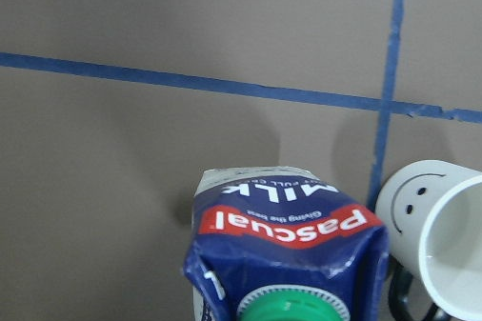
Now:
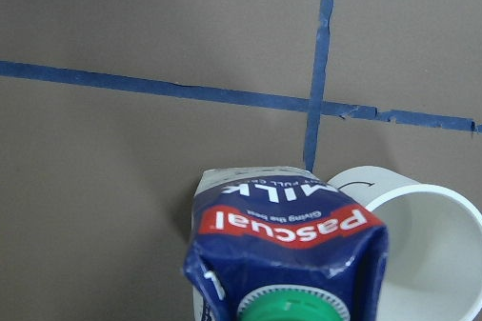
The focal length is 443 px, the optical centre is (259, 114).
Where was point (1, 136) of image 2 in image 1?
[111, 132]
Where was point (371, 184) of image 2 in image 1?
[442, 175]
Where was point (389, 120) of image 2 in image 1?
[452, 118]
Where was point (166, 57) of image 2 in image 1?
[254, 61]
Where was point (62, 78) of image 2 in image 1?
[164, 80]
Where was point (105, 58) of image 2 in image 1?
[201, 62]
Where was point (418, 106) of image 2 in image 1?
[478, 105]
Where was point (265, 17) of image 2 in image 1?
[342, 25]
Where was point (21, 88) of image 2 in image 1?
[129, 89]
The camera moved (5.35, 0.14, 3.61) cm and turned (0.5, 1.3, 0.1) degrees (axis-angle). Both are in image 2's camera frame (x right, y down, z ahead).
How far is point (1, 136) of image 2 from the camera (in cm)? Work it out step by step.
Same point in image 1: (111, 132)
Lens distortion: small
Without the rotation = (111, 132) rotated by (-0.5, -1.3, -0.1) degrees = (100, 136)
Parallax in x = 100 - 1 = 99 px
Pixels from centre = 100 - 259 = -159 px
Depth = (focal length · move right - pixels from centre · move ahead) / parallax = (443 · 5.35 - (-159) · 3.61) / 99 = (2370.05 - (-573.99)) / 99 = 2944.04 / 99 = 29.7 cm
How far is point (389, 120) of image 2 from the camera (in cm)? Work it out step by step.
Same point in image 1: (452, 118)
Lens distortion: small
Without the rotation = (452, 118) rotated by (-0.5, -1.3, -0.1) degrees = (440, 121)
Parallax in x = 440 - 389 = 51 px
Pixels from centre = 440 - 259 = 181 px
Depth = (focal length · move right - pixels from centre · move ahead) / parallax = (443 · 5.35 - 181 · 3.61) / 51 = (2370.05 - 653.41) / 51 = 1716.64 / 51 = 33.7 cm
